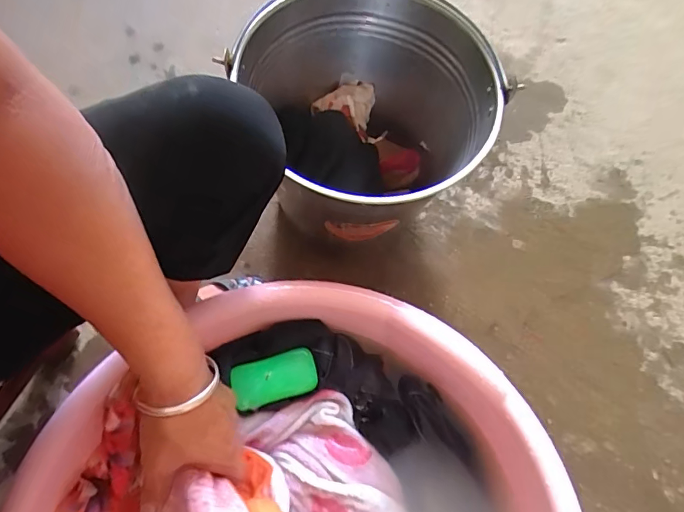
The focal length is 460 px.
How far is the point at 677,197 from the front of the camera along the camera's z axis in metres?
0.91

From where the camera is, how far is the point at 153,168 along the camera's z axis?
0.38 metres

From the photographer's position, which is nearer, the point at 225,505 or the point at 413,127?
the point at 225,505

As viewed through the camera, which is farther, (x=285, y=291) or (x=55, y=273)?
(x=285, y=291)

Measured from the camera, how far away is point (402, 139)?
79.2 centimetres

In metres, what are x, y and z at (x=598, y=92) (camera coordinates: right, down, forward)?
(0.585, -0.375, 1.068)

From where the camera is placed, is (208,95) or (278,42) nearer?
(208,95)

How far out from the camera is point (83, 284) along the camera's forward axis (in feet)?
0.96

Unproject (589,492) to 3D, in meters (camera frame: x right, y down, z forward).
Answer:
(0.363, 0.347, 0.703)

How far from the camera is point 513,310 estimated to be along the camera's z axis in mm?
791

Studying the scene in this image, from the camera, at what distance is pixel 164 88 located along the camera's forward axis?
333 millimetres

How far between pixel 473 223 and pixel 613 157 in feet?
1.13

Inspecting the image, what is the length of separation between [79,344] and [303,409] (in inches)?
14.83

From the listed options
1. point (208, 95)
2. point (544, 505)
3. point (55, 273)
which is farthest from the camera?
point (544, 505)

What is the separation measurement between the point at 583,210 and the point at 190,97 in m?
0.80

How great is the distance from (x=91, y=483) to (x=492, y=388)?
446 mm

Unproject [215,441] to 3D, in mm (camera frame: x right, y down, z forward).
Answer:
(-100, 147, 368)

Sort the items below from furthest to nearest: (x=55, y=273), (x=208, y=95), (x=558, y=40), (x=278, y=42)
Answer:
(x=558, y=40), (x=278, y=42), (x=208, y=95), (x=55, y=273)

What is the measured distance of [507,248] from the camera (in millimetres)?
840

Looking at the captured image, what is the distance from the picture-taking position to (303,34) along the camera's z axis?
679 mm

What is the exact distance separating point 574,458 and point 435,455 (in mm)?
298

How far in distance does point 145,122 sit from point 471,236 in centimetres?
63.3

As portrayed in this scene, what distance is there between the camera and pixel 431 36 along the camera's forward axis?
2.161 ft
